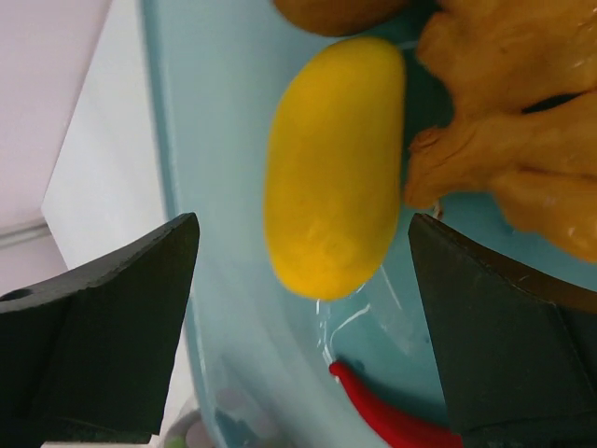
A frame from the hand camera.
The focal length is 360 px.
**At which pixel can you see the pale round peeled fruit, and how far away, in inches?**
Pale round peeled fruit not visible

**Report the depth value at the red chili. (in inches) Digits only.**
8.3

